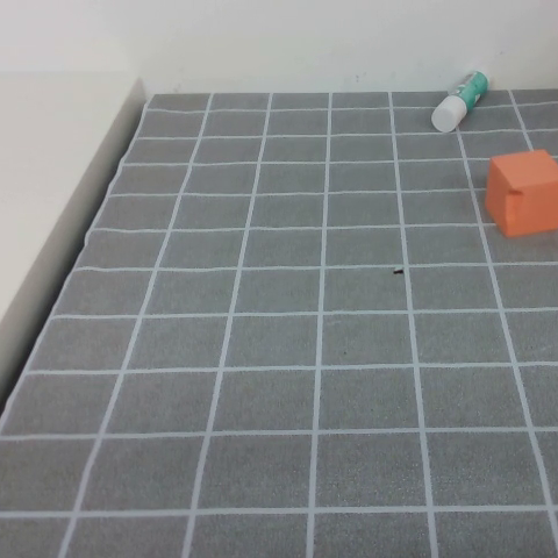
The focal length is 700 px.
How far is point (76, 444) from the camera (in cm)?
32.2
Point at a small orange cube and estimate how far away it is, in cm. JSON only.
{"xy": [528, 193], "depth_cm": 41.7}
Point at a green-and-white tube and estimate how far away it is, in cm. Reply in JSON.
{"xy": [459, 102], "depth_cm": 52.7}
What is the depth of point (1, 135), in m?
0.514
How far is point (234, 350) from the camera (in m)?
0.364
